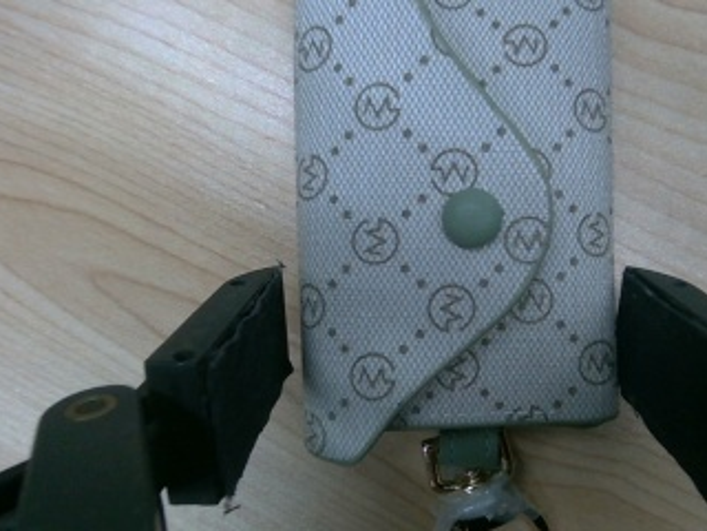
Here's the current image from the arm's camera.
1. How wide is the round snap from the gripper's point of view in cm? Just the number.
1.0
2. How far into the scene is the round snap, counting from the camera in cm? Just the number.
8.6
